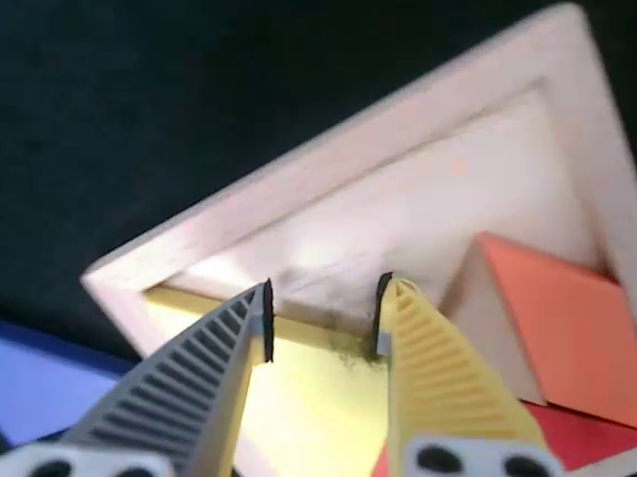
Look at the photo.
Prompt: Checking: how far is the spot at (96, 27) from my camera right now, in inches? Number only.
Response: 3.9

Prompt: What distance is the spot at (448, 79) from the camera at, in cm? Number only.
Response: 10.3

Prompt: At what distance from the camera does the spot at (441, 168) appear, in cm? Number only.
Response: 11.4

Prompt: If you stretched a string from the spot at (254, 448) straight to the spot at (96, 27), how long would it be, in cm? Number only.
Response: 11.3

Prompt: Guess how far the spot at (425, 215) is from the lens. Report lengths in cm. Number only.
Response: 11.9

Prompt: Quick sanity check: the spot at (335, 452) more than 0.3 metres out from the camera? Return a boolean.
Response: False

